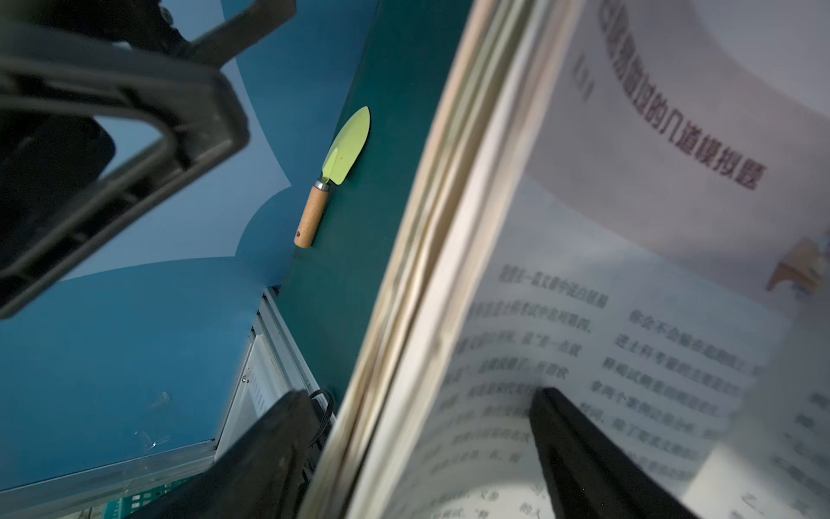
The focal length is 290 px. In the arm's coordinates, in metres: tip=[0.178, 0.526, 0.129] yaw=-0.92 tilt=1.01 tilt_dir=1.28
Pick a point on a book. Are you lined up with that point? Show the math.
Book: at (609, 258)
Going straight down, the gripper lands at: (416, 415)
Offset right in the image ≈ 0.055 m
Offset up in the image ≈ 0.047 m
Image right, in the arm's axes = (cos(yaw), sin(yaw)) = (cos(-0.92), sin(-0.92)) = (0.606, -0.796)
Image up, in the arm's axes = (-sin(yaw), cos(yaw)) = (0.796, 0.606)
Move = offset right * image right + offset up * image up = 0.055 * (0.606, -0.796) + 0.047 * (0.796, 0.606) = (0.071, -0.015) m
Goal = tip + move = (0.178, 0.526) + (0.071, -0.015) = (0.249, 0.511) m
Distance to move = sqrt(0.071^2 + (-0.015)^2) = 0.073 m
Lined up (within 0.02 m)? 0.073 >= 0.02, so no
